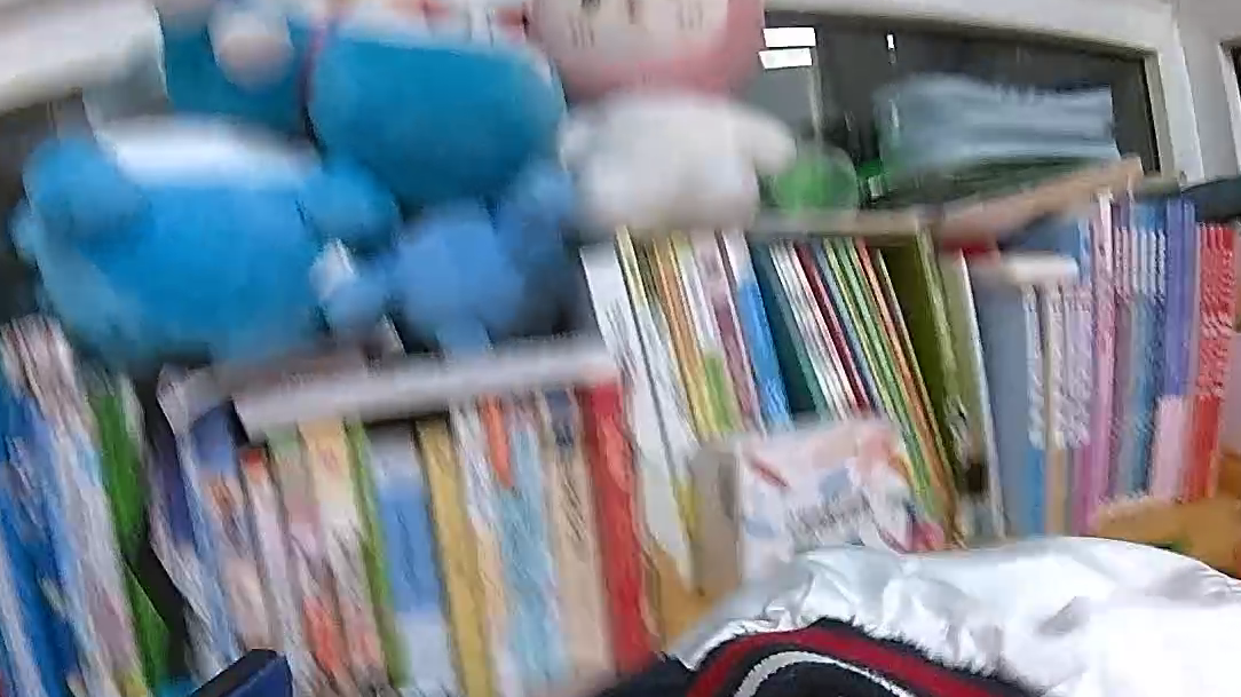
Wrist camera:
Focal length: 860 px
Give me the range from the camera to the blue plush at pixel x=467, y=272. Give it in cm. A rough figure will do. 44cm
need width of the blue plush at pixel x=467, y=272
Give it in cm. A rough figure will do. 8cm
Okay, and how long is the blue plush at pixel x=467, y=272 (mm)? 135mm
